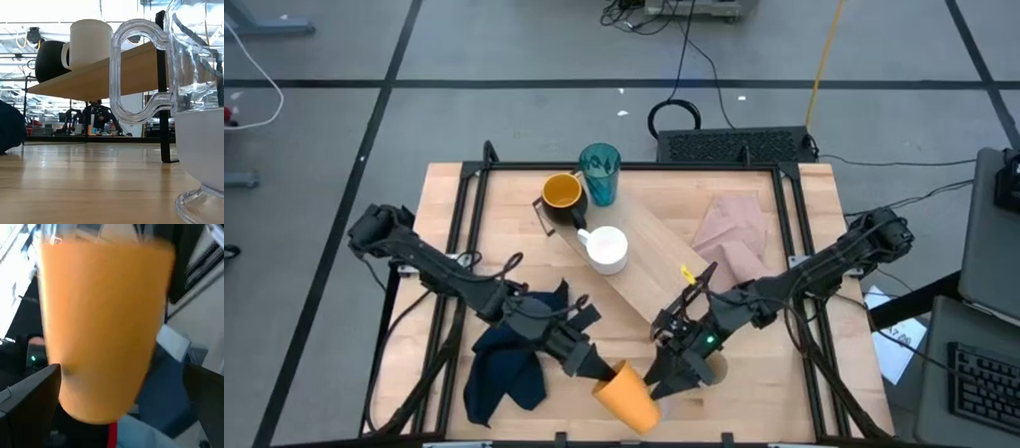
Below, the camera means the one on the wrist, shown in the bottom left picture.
In the real scene, the point at (20,408) and the cup at (98,317) are separated by five centimetres, point to point.
Comparing how far the cup at (98,317) and the point at (20,408) are from the camera, the nearer is the point at (20,408).
Of the point at (15,433) and the point at (205,409), the one sitting further away is the point at (205,409).
